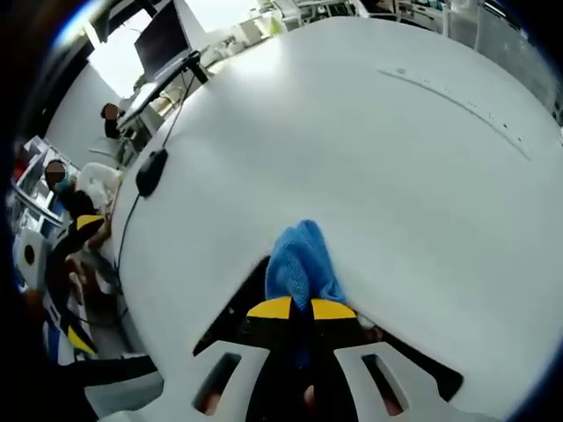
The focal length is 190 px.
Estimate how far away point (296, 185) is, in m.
0.17
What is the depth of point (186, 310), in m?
0.16
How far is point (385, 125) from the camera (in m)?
0.17
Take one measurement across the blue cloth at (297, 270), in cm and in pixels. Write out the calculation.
Physical size ≈ 4.7 cm
Edges: (266, 281), (329, 259)
Size in the image = √((329 − 266)² + (281 − 259)²) = 67 px
